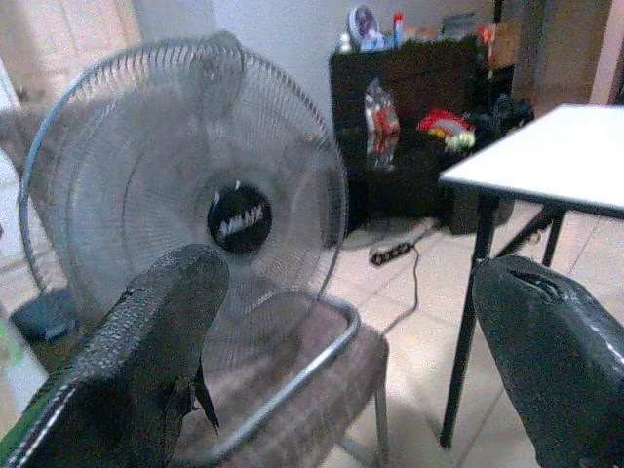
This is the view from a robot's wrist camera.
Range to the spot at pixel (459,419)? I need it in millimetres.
854 mm
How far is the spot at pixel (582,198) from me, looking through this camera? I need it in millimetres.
509 mm
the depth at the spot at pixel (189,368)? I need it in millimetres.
80 mm
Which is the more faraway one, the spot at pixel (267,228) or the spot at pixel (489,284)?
The spot at pixel (267,228)
